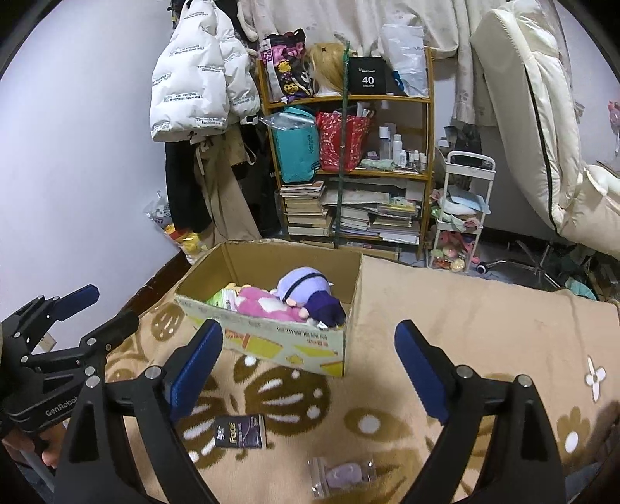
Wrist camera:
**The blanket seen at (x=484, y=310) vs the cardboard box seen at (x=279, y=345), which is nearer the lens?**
the cardboard box

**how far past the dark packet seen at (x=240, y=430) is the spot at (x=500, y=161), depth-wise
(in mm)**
625 millimetres

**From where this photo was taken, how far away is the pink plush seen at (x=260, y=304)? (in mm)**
304 millimetres

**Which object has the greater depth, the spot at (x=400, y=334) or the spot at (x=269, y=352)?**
the spot at (x=269, y=352)

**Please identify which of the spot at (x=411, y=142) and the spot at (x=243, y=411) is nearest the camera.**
the spot at (x=243, y=411)

